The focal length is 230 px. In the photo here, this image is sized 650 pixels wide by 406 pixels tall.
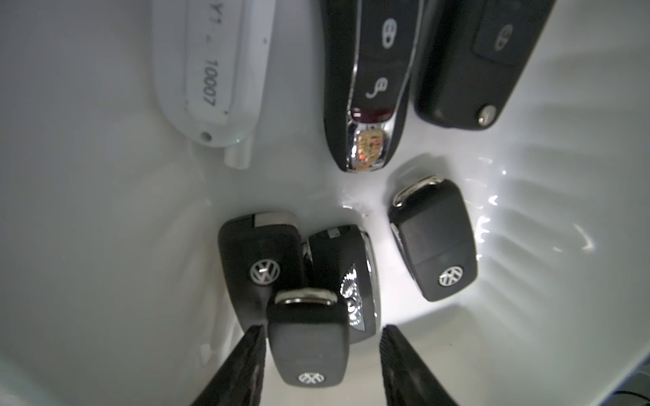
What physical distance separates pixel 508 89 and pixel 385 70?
46 millimetres

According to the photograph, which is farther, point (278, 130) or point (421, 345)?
point (421, 345)

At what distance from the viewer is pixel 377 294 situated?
113mm

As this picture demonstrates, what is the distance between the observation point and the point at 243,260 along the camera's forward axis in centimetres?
9.4

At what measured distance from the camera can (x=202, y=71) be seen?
0.07 meters

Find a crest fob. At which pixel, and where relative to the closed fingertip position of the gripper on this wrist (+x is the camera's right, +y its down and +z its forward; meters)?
(369,88), offset (0.015, -0.085, -0.025)

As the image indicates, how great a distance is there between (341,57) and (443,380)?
0.17 meters

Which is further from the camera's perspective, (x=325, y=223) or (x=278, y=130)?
(x=325, y=223)

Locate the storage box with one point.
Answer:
[105,210]

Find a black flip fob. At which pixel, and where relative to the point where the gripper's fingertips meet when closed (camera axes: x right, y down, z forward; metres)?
(472,63), offset (0.049, -0.094, -0.022)

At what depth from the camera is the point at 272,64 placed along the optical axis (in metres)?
0.08

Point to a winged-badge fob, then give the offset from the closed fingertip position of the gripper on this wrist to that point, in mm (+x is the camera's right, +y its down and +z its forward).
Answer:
(351,277), offset (14, -20, 10)

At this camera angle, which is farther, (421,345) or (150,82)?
(421,345)

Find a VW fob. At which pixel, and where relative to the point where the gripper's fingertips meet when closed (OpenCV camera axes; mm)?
(260, 260), offset (-25, -30, -1)

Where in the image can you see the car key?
(309, 351)

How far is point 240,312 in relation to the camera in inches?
4.03

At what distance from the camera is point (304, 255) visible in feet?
0.34

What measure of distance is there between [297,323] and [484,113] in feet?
0.33

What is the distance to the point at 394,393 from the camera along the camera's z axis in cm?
8.1

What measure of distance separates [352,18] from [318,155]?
4.7 centimetres

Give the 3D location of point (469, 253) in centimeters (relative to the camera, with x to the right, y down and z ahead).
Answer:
(7.1, 2.1, 10.9)

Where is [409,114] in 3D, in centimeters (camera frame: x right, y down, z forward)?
(3.7, -3.6, 9.4)

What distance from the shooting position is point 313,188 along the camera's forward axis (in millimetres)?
105
